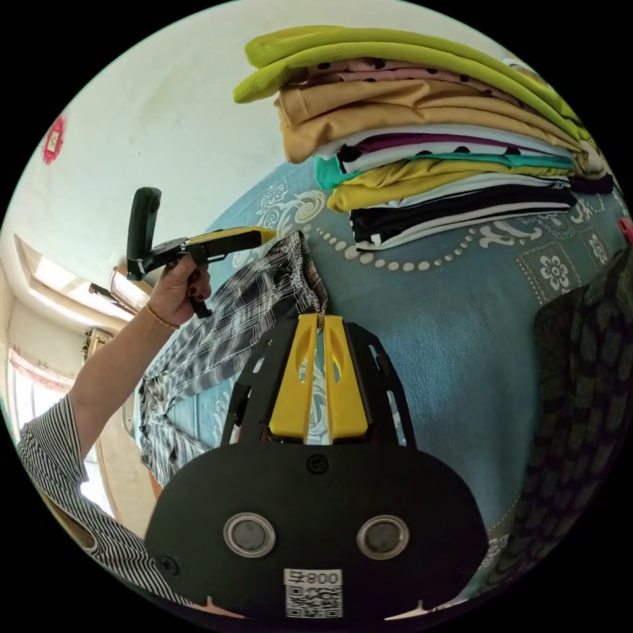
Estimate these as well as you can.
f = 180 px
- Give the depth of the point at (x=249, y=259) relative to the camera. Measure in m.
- 0.353 m
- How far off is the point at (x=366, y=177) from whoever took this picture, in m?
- 0.134 m
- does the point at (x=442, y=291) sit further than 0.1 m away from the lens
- Yes
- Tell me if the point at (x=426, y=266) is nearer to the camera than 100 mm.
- No
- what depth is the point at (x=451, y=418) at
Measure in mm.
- 116 mm
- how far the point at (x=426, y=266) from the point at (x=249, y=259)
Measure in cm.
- 32.2 cm
